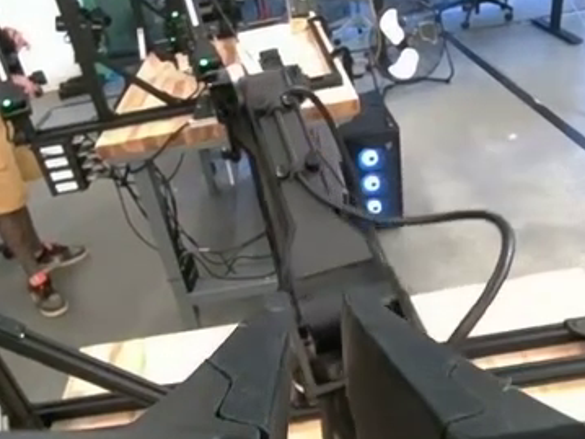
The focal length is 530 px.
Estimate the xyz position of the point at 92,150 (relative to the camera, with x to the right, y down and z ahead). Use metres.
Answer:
(-0.624, -0.213, 1.630)

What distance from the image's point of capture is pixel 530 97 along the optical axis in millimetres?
3390

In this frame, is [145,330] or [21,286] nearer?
[145,330]

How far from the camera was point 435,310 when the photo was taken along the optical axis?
0.756 meters

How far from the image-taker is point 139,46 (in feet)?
7.858

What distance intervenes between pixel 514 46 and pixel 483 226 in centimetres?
253.2

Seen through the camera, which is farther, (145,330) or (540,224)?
(540,224)

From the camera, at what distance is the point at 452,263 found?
215.1 centimetres

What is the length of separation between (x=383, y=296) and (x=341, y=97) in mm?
1261

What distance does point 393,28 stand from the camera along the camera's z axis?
358.6 cm

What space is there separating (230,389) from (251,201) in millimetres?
2412

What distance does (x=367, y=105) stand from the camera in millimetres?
2424

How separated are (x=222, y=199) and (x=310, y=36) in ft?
2.828

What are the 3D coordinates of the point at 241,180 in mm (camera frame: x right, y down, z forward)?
(-258, -198, 2687)

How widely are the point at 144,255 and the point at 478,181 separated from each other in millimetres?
1657

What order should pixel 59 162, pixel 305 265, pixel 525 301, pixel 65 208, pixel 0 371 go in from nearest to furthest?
pixel 305 265 → pixel 0 371 → pixel 525 301 → pixel 59 162 → pixel 65 208

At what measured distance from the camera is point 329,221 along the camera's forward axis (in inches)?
14.19

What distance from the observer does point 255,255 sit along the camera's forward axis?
2008mm

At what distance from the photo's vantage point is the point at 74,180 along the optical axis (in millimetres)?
1677

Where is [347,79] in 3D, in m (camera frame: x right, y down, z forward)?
(0.171, -0.435, 1.662)

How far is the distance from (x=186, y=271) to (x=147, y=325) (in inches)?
14.78

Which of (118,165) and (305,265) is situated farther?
(118,165)

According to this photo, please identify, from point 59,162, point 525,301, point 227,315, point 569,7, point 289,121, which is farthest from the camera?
point 569,7
